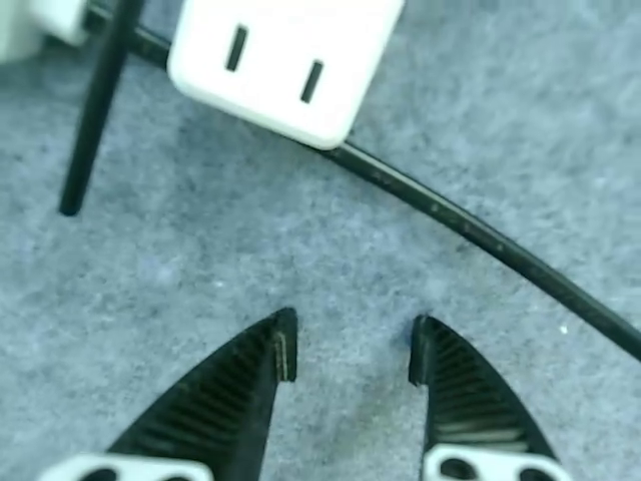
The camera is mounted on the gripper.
point (385, 108) or point (88, 342) farther away ... point (88, 342)
range to point (453, 309) ... 14.1 cm
which farther point (614, 381) or point (459, 440) ... point (614, 381)
